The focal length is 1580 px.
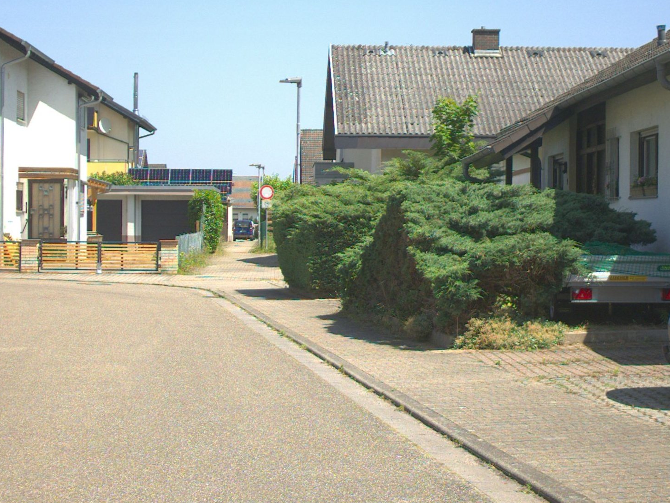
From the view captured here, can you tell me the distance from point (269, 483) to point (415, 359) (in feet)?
27.2

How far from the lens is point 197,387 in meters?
14.4

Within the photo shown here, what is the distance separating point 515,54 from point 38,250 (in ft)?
59.4

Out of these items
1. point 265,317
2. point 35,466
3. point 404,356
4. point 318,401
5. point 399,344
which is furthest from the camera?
point 265,317

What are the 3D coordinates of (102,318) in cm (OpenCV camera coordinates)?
(-346, 99, 2347)

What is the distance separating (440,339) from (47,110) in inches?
1298

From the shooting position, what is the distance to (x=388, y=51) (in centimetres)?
5180

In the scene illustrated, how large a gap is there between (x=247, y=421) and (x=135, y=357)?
554 centimetres

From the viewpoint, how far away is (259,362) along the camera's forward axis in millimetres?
17109

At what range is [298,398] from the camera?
13749 mm

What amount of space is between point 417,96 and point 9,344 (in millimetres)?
31338

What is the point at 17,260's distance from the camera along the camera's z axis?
138ft

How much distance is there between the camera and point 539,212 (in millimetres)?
21062

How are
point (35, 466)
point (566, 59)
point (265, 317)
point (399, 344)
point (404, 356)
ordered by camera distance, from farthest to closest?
point (566, 59) → point (265, 317) → point (399, 344) → point (404, 356) → point (35, 466)

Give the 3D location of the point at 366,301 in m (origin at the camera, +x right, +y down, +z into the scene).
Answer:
(0.51, 0.78, 25.02)

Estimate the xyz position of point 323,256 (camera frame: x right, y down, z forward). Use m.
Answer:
(-0.21, 0.10, 29.37)

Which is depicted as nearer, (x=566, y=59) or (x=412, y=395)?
(x=412, y=395)

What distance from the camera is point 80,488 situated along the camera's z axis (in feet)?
29.5

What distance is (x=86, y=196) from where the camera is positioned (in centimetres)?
5010

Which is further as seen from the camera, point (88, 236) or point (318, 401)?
point (88, 236)

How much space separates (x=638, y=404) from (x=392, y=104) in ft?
118

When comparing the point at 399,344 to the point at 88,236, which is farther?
the point at 88,236

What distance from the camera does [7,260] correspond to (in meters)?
42.2
